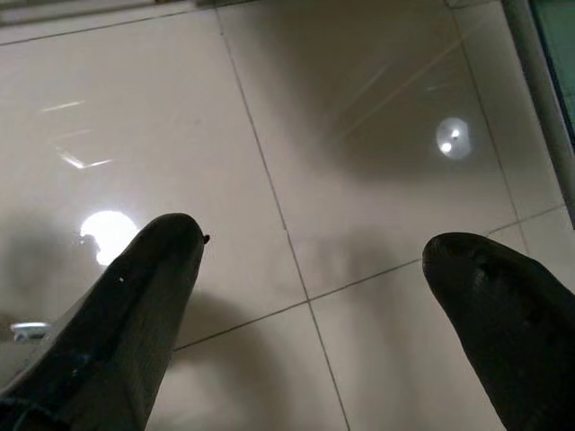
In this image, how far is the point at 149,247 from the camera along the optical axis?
7.6cm

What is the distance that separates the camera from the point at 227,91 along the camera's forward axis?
669 millimetres

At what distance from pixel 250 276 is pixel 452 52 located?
67.1cm

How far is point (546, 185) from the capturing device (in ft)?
2.695

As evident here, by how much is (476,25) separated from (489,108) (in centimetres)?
19.1

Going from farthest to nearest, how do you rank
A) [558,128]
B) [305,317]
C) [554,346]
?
[558,128]
[305,317]
[554,346]

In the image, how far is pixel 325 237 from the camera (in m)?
0.688

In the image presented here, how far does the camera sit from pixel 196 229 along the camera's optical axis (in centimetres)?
9.7

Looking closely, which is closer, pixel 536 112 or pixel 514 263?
pixel 514 263

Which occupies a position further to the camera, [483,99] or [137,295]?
[483,99]

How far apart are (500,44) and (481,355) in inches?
38.11

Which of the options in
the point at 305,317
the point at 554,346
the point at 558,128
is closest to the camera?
the point at 554,346

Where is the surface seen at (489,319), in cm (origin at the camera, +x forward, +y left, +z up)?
(7.5, -4.2, -2.3)

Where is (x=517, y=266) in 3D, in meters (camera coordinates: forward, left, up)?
(0.073, -0.047, -0.011)

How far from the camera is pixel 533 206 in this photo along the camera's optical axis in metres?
0.815

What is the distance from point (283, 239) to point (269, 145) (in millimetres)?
179

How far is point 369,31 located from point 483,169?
400 millimetres

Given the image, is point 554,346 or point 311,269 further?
point 311,269

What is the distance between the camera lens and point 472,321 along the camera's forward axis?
8.1 cm

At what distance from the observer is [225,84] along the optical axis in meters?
0.668

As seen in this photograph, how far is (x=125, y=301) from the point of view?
0.201 ft

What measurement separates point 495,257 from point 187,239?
70 mm

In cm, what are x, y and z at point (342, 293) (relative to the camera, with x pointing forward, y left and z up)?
(67.7, -10.6, -15.4)
